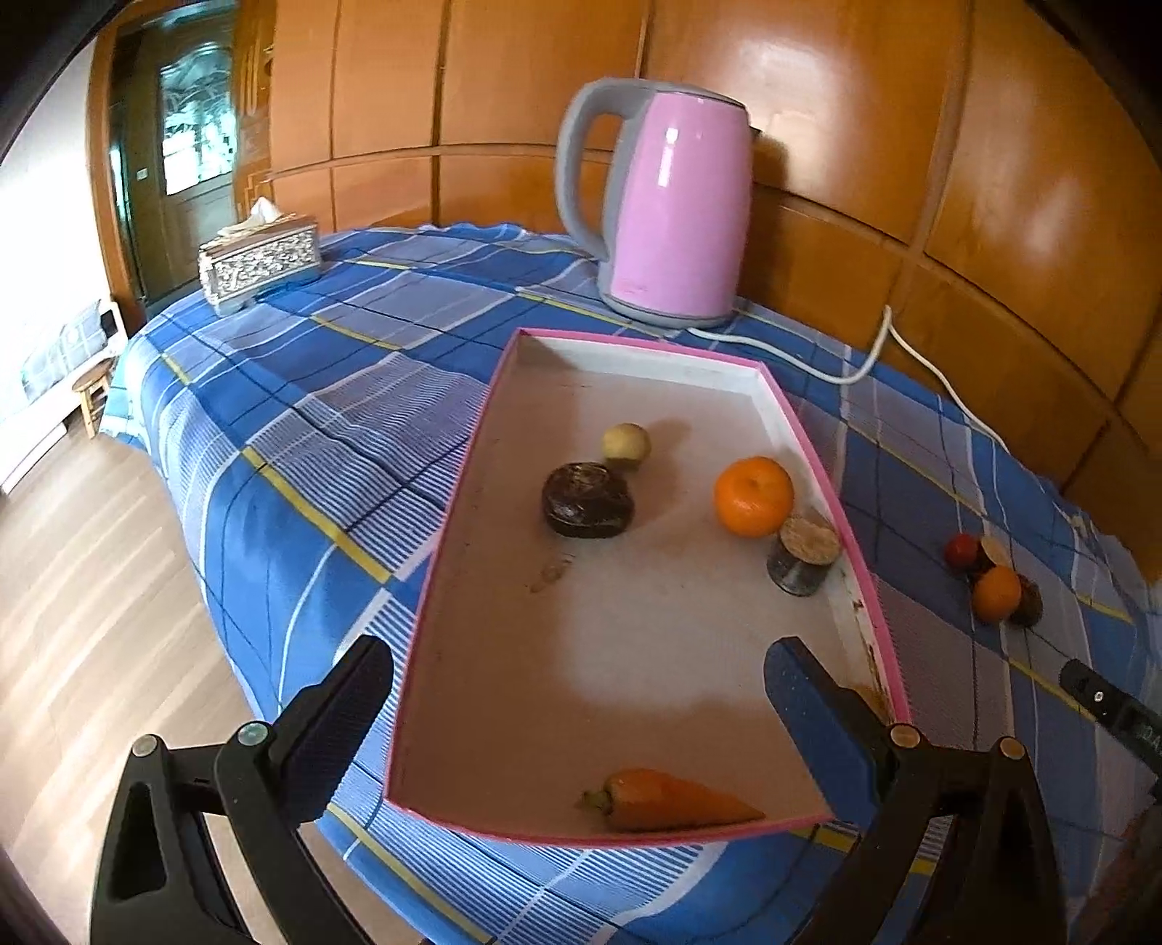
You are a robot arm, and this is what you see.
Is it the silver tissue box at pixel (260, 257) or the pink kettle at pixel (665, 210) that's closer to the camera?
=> The pink kettle.
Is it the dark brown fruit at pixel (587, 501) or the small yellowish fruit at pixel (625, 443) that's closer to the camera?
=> The dark brown fruit.
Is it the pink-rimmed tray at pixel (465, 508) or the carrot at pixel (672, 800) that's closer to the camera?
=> The carrot.
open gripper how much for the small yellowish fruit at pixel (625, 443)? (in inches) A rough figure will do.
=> About 1 in.
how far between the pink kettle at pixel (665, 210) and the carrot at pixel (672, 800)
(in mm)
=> About 417 mm.
